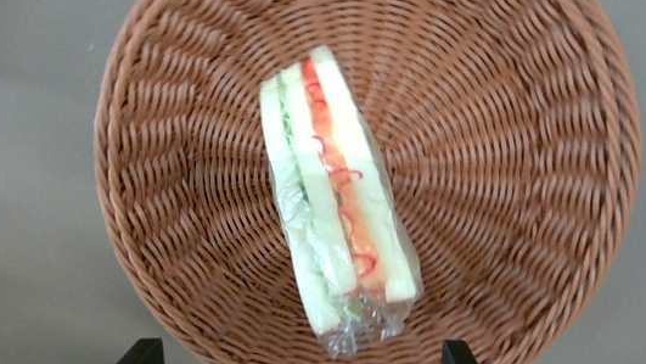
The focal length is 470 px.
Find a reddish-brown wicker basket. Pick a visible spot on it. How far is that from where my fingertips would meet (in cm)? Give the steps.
Where the fingertips would meet: pixel (306, 347), depth ≈ 16.3 cm
Reddish-brown wicker basket: pixel (521, 141), depth ≈ 28.8 cm
Forward = object depth − fingertip depth = 28.8 − 16.3 = 12.5 cm
Right of the fingertips ≈ 12.2 cm
Down from the fingertips ≈ -8.6 cm
Total distance = √(forward² + right² + down²) = √(12.5² + 12.2² + (-8.6)²) = 19.5 cm
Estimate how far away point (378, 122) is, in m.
0.287
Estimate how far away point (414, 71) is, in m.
0.279
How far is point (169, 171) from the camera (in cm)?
29.3
